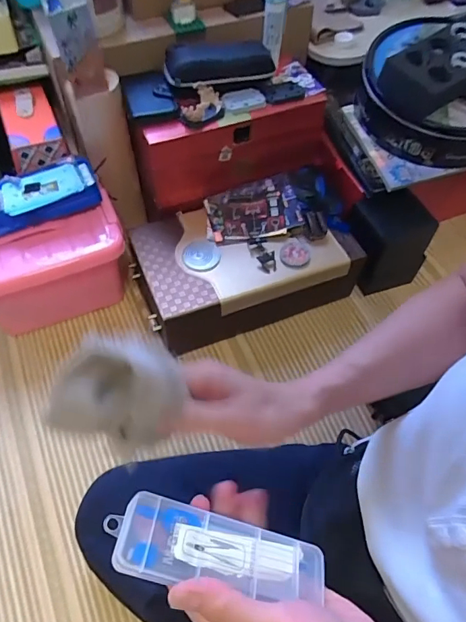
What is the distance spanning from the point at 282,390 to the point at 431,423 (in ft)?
0.351

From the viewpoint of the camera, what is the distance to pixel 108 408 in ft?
0.801

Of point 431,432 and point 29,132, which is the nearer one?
point 431,432

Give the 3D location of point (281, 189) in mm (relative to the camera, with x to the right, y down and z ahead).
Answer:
(76, -190, 732)

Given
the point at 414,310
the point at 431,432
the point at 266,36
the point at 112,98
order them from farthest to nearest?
1. the point at 266,36
2. the point at 112,98
3. the point at 414,310
4. the point at 431,432

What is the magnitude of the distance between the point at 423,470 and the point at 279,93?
0.595m

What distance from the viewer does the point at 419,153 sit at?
70.4 cm

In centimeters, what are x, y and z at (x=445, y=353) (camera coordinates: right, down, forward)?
(17.2, 3.8, 35.9)

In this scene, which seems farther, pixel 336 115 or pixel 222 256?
pixel 336 115

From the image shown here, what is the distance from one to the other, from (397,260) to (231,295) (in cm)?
30.5

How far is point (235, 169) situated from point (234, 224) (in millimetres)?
92

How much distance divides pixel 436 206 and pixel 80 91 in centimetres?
69.3

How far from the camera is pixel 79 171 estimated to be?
684 mm

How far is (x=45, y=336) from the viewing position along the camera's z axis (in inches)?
28.37

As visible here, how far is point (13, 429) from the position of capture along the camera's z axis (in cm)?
61.3

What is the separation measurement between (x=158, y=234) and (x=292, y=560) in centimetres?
55.9

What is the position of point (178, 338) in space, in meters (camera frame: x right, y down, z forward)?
(-0.093, 0.051, 0.716)

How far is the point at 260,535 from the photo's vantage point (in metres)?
0.260

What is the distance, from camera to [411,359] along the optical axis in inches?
14.04

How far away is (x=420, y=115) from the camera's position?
0.673 m

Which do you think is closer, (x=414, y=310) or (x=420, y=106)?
(x=414, y=310)

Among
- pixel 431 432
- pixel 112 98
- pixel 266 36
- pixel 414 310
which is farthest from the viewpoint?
pixel 266 36

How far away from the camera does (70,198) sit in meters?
0.652
